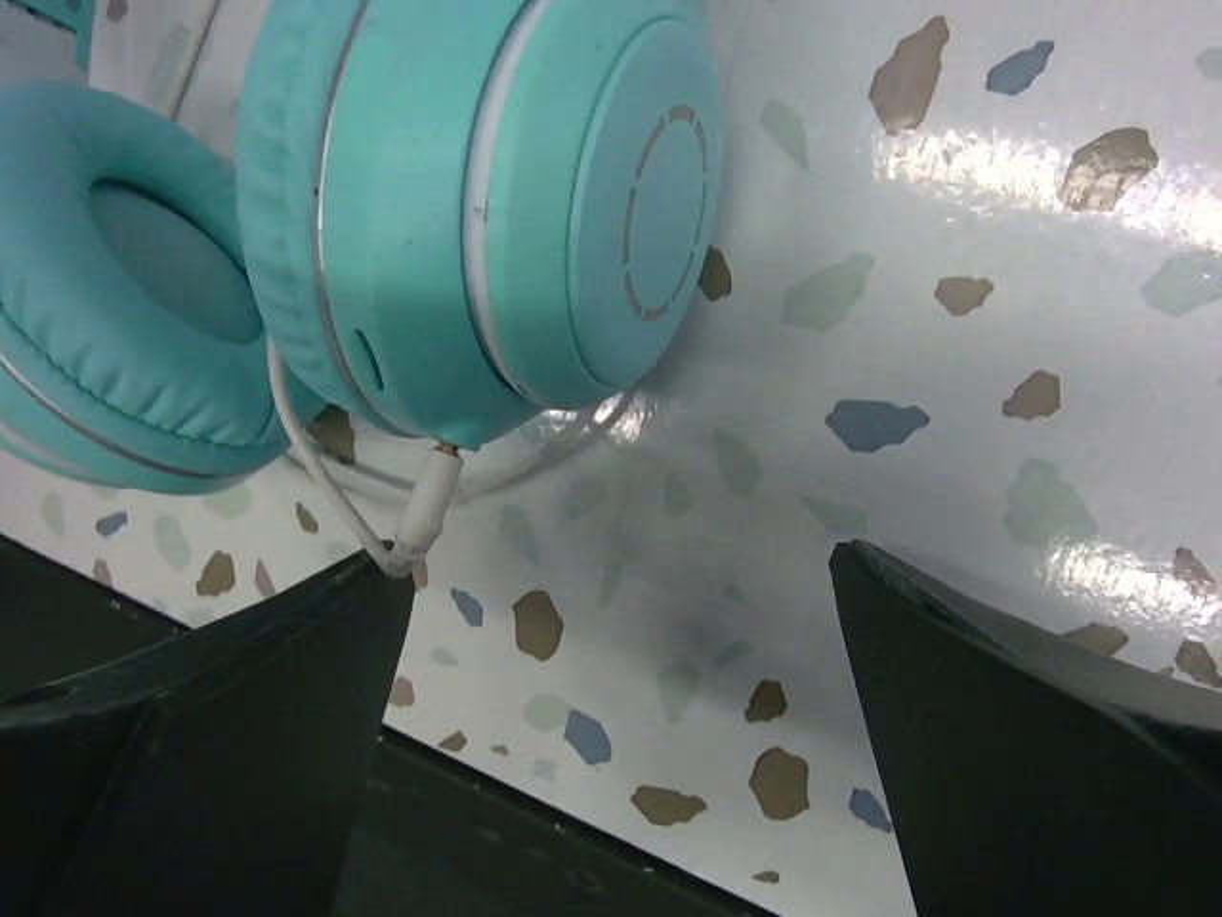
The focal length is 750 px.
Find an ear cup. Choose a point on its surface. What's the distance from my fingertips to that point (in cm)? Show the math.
Where the fingertips would meet: pixel (619, 560), depth ≈ 14.9 cm
Ear cup: pixel (134, 344), depth ≈ 14.2 cm
Ahead = object depth - fingertip depth = 14.2 - 14.9 = -0.7 cm
Right of the fingertips ≈ -9.2 cm
Down from the fingertips ≈ -4.2 cm
Distance = √(ahead² + right² + down²) = √((-0.7)² + (-9.2)² + (-4.2)²) = 10.1 cm
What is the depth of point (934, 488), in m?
0.154
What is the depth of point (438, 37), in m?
0.093
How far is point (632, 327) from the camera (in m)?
0.125
